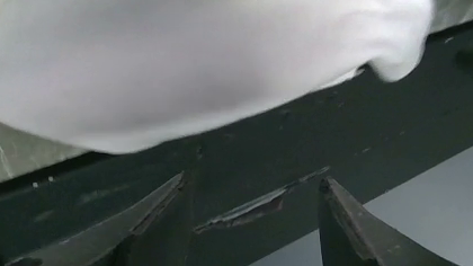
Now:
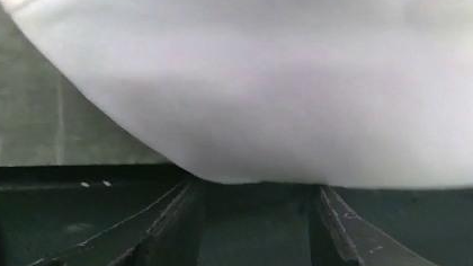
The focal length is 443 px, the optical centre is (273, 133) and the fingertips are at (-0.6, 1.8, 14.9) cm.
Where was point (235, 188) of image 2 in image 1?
[145, 153]
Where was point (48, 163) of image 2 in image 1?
[3, 180]
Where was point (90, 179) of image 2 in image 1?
[38, 180]
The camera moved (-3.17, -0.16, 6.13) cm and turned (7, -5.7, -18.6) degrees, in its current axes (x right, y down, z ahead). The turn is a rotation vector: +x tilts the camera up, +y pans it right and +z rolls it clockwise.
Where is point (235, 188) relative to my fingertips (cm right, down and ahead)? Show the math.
In image 1: (145, 153)
Lens distortion: small
Without the rotation = (145, 153) rotated by (-7, 5.7, 18.6) degrees = (182, 171)
Disparity in x = 182 - 235 = -53 px
Pixels from centre = 182 - 273 = -91 px
Depth = (focal length · move right - pixels from centre · move ahead) / disparity = (443 · (-3.17) - (-91) · 6.13) / (-53) = (-1404.31 - (-557.83)) / (-53) = -846.48 / (-53) = 16.0 cm
Right of the camera = (x - centre x) · depth / focal length = (235 - 273) · 16.0 / 443 = -1.4 cm
Down from the camera = (y - centre y) · depth / focal length = (188 - 133) · 16.0 / 443 = 2.0 cm
From the fingertips = (right, down, depth) - fingertips = (-1.4, 2.0, 16.0) - (-0.6, 1.8, 14.9) = (-0.8, 0.2, 1.1) cm
If I closed now, would that point be between the fingertips? yes
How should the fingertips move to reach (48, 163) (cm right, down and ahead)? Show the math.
In image 1: (3, 180)
Lens distortion: small, but the shift is too small to rely on once the turn is undone
Estimated depth ≈ 13.5 cm
Right of the camera = (x - centre x) · depth / focal length = (48 - 273) · 13.5 / 443 = -6.9 cm
Down from the camera = (y - centre y) · depth / focal length = (163 - 133) · 13.5 / 443 = 0.9 cm
From the fingertips = (right, down, depth) - fingertips = (-6.9, 0.9, 13.5) - (-0.6, 1.8, 14.9) = (-6.3, -0.9, -1.4) cm
If I closed now, would that point be between the fingertips? no
